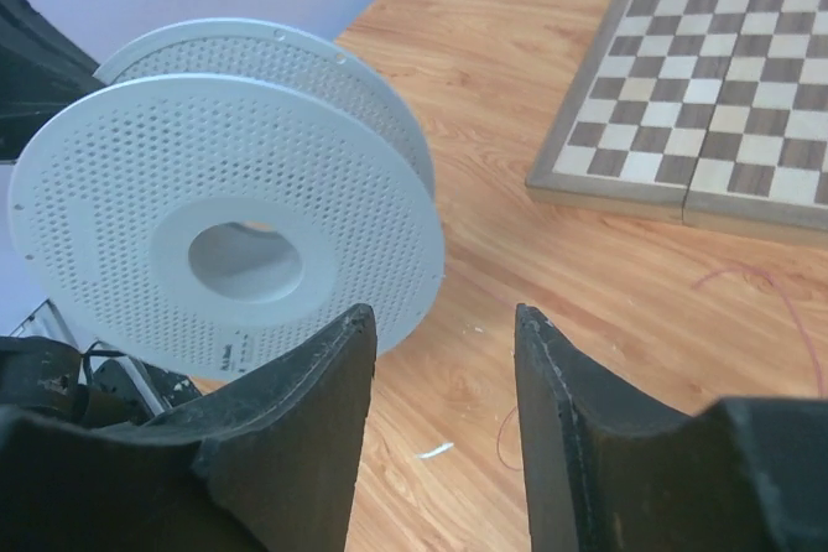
whats the distance to the white perforated plastic spool near (182, 155) from the gripper fingers
Measure in mm.
Answer:
139 millimeters
